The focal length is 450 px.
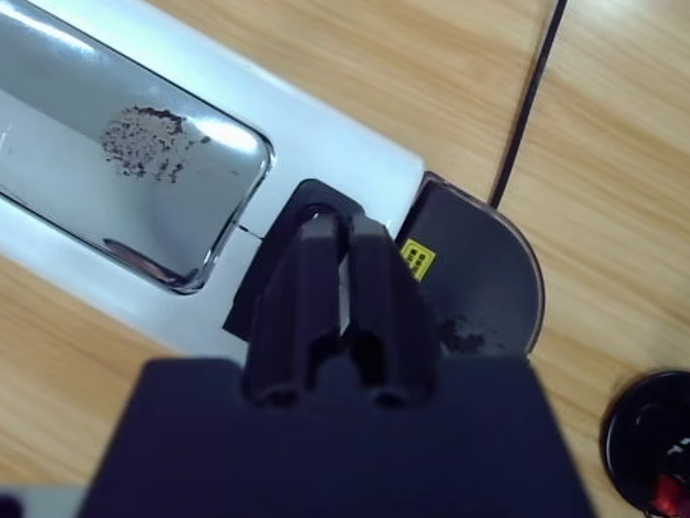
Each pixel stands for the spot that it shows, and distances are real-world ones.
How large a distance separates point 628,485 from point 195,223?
1.250ft

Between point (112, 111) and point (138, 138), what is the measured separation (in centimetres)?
1.0

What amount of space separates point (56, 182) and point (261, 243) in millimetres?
58

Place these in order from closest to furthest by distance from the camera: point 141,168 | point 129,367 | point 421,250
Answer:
1. point 141,168
2. point 421,250
3. point 129,367

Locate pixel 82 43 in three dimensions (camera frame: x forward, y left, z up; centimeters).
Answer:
(12.0, 7.2, 5.9)

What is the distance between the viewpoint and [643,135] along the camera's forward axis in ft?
1.136

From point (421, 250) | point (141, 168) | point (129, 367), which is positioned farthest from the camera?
point (129, 367)

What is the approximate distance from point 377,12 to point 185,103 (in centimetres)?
27.2

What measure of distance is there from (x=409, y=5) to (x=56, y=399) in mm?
401

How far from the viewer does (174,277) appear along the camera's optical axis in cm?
12.1

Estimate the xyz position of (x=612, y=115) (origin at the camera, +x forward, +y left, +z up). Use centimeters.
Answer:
(34.5, -20.5, 11.0)

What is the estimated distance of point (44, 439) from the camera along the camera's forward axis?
33.6cm

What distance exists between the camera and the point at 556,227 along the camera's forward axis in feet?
1.134

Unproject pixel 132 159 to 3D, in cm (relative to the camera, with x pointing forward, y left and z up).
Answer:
(11.6, 5.5, 2.6)

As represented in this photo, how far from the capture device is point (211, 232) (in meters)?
0.117

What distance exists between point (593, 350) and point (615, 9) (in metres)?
0.263

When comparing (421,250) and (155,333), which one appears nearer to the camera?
(155,333)

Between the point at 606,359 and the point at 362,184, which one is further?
the point at 606,359

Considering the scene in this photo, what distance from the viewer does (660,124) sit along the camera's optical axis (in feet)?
1.137

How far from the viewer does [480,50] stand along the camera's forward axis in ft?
1.121

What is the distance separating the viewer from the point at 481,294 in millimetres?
174

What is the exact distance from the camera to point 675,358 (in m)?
0.350

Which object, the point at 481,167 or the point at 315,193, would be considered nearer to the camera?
the point at 315,193
